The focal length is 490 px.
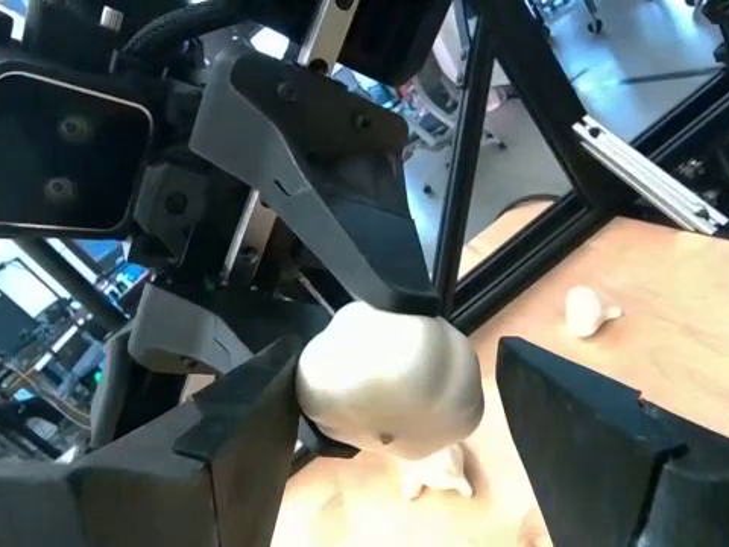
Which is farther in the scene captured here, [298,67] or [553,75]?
[553,75]

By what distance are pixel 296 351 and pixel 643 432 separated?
0.059m

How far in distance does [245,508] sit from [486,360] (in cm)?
40.6

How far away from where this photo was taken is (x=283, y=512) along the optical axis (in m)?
0.461

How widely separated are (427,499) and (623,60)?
3.369 metres

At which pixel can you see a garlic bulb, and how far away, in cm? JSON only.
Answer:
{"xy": [389, 376], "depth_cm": 8.6}

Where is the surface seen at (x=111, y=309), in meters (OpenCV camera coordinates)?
(-0.560, 0.079, 1.082)

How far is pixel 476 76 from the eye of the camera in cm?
44.0

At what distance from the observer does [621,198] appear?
1.573 ft

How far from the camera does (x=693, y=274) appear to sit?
37.2cm

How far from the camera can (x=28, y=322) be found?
4.057 m

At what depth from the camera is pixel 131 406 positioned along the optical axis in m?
0.163

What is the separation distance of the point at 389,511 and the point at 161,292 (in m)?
0.310

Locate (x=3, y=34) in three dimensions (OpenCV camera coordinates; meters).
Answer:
(-0.094, -0.063, 0.128)

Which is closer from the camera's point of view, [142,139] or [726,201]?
[142,139]

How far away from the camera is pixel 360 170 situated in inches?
5.20

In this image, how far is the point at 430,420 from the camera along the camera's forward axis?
3.50 inches

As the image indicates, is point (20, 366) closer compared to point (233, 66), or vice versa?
point (233, 66)
